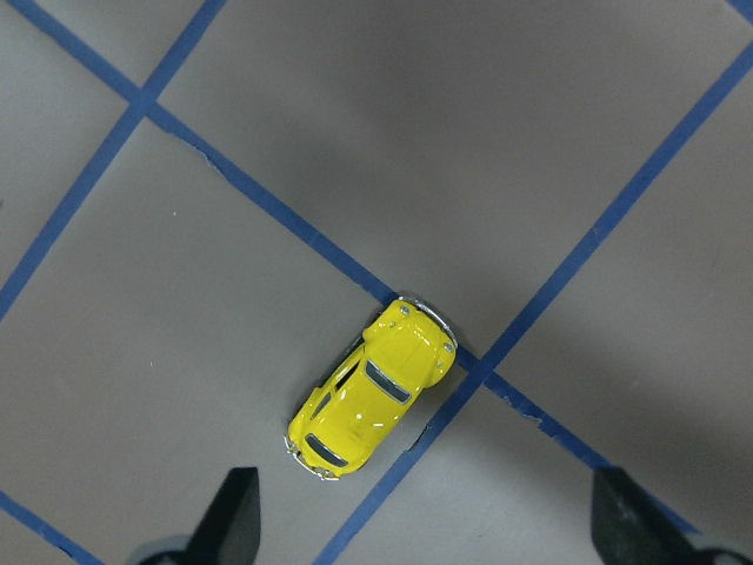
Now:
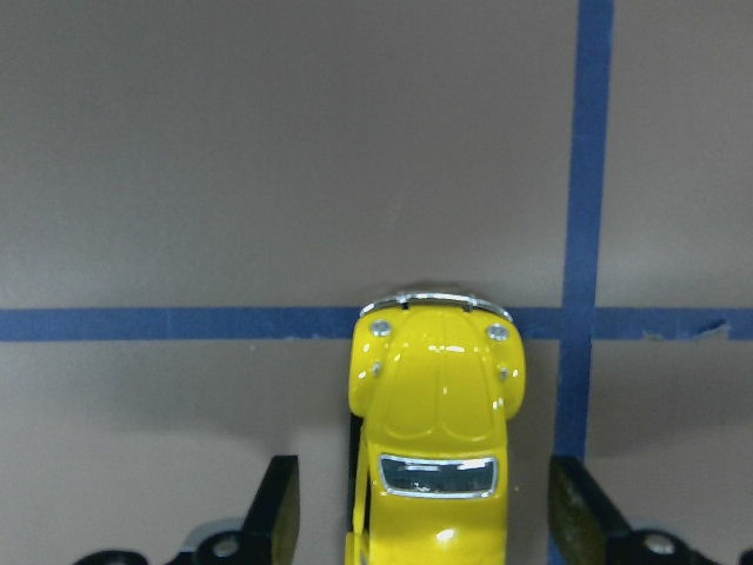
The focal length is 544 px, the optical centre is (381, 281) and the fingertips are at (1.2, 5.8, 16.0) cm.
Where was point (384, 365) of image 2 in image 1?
[394, 326]
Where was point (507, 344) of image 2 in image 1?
[448, 355]
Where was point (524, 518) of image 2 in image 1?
[404, 425]
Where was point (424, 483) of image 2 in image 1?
[380, 382]
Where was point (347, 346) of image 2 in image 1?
[381, 306]
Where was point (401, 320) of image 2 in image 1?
[414, 313]
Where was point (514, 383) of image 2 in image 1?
[438, 373]
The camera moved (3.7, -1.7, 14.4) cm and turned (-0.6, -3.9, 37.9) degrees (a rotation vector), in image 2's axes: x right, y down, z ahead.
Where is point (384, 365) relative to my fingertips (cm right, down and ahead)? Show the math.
Same point in image 1: (394, 326)
Lens distortion: small
With the camera's turn undone = (394, 326) rotated by (0.6, 3.9, -37.9) degrees = (452, 291)
Shift in y = 291 - 365 = -74 px
Pixels from centre = 291 - 281 = 10 px
Depth = (focal length × move down - pixels from centre × move ahead) / shift = (544 × (-1.7) - 10 × 14.4) / (-74) = (-924.8 - 144) / (-74) = -1068.8 / (-74) = 14.4 cm
Right of the camera = (x - centre x) × depth / focal length = (384 - 381) × 14.4 / 544 = 0.1 cm
Down from the camera = (y - centre y) × depth / focal length = (365 - 281) × 14.4 / 544 = 2.2 cm
Offset = (right, down, depth) - fingertips = (0.1, 2.2, 14.4) - (1.2, 5.8, 16.0) = (-1.1, -3.6, -1.6) cm
Between the fingers? no
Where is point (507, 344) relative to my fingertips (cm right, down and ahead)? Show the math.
Same point in image 1: (448, 355)
Lens distortion: small
With the camera's turn undone = (448, 355) rotated by (0.6, 3.9, -37.9) degrees = (513, 281)
Shift in y = 281 - 344 = -63 px
Pixels from centre = 281 - 281 = 0 px
Depth = (focal length × move down - pixels from centre × move ahead) / shift = (544 × (-1.7) - 0 × 14.4) / (-63) = (-924.8 - 0) / (-63) = -924.8 / (-63) = 14.7 cm
Right of the camera = (x - centre x) × depth / focal length = (507 - 381) × 14.7 / 544 = 3.4 cm
Down from the camera = (y - centre y) × depth / focal length = (344 - 281) × 14.7 / 544 = 1.7 cm
Offset = (right, down, depth) - fingertips = (3.4, 1.7, 14.7) - (1.2, 5.8, 16.0) = (2.2, -4.1, -1.3) cm
Between the fingers? no
